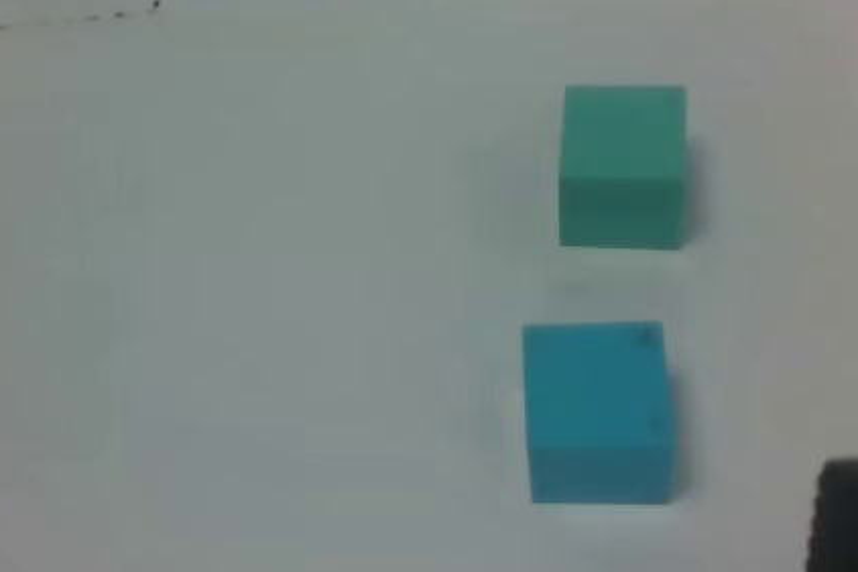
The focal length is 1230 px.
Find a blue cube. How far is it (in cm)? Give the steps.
Location: (600, 412)
Opposite edges: (600, 324), (600, 503)
Apparent span = 503 - 324 = 179 px
Actual span ~ 5.3 cm
Distance from the camera = focal length * actual span / apparent span = 1230 * 5.3 / 179 = 36.4 cm
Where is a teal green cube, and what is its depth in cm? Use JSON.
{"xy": [625, 167], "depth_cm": 39.4}
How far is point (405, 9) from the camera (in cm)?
51.3
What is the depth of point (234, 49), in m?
0.515
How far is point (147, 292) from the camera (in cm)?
44.4
